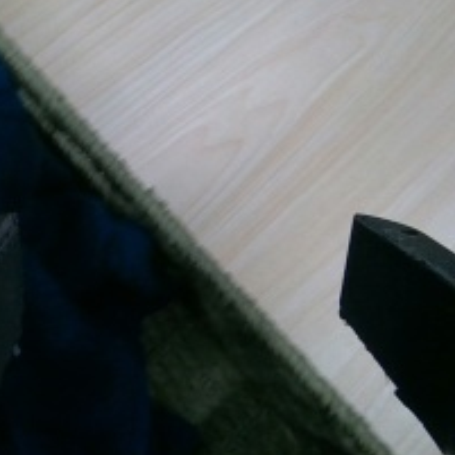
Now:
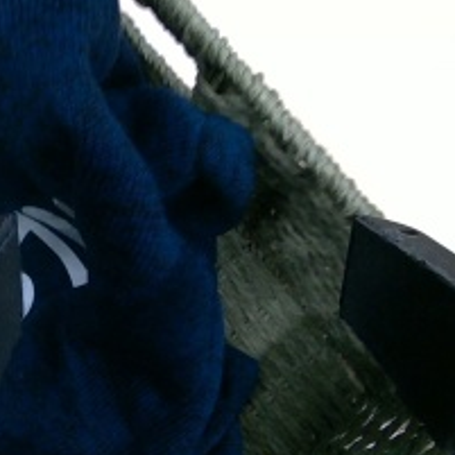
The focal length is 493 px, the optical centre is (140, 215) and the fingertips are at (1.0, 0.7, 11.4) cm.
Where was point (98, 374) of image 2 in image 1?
[37, 449]
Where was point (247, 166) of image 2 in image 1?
[150, 262]
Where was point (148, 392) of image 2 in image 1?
out of view
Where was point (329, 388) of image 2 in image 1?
[270, 448]
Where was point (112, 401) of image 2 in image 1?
out of view
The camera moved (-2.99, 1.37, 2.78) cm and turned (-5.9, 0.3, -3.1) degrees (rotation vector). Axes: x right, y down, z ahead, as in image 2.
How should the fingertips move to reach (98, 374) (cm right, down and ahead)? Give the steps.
Match in image 1: (37, 449)
Lens distortion: small
With the camera's turn undone = (37, 449) rotated by (5.9, -0.3, 3.1) degrees = (28, 384)
Shift in x = 28 - 98 = -70 px
Pixels from centre = 28 - 140 = -112 px
Depth = (focal length · move right - pixels from centre · move ahead) / shift = (493 · (-2.99) - (-112) · 2.78) / (-70) = (-1474.07 - (-311.36)) / (-70) = -1162.71 / (-70) = 16.6 cm
Right of the camera = (x - centre x) · depth / focal length = (98 - 140) · 16.6 / 493 = -1.4 cm
Down from the camera = (y - centre y) · depth / focal length = (374 - 215) · 16.6 / 493 = 5.4 cm
From the fingertips = (right, down, depth) - fingertips = (-1.4, 5.4, 16.6) - (1.0, 0.7, 11.4) = (-2.4, 4.7, 5.2) cm
If I closed now, would that point be between the fingertips? no
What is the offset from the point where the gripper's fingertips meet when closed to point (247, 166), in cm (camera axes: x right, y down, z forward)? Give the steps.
Match in image 1: (150, 262)
Lens distortion: small
With the camera's turn undone = (150, 262) rotated by (5.9, -0.3, 3.1) degrees = (146, 212)
Shift in x = 146 - 247 = -101 px
Pixels from centre = 146 - 140 = 6 px
Depth = (focal length · move right - pixels from centre · move ahead) / shift = (493 · (-2.99) - 6 · 2.78) / (-101) = (-1474.07 - 16.68) / (-101) = -1490.75 / (-101) = 14.8 cm
Right of the camera = (x - centre x) · depth / focal length = (247 - 140) · 14.8 / 493 = 3.2 cm
Down from the camera = (y - centre y) · depth / focal length = (166 - 215) · 14.8 / 493 = -1.5 cm
From the fingertips = (right, down, depth) - fingertips = (3.2, -1.5, 14.8) - (1.0, 0.7, 11.4) = (2.2, -2.2, 3.4) cm
If I closed now, would that point be between the fingertips? no
